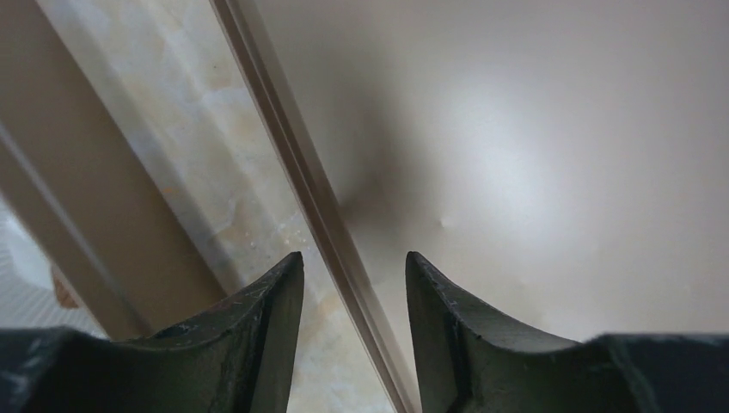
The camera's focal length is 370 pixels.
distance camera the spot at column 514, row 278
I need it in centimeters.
approx. 16.6 centimeters
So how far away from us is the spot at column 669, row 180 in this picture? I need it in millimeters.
approx. 149 millimeters
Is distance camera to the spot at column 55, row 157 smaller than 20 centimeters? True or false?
true
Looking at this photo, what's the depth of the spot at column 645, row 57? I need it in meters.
approx. 0.138 meters
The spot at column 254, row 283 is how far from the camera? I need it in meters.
approx. 0.109 meters
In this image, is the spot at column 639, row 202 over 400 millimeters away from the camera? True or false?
false
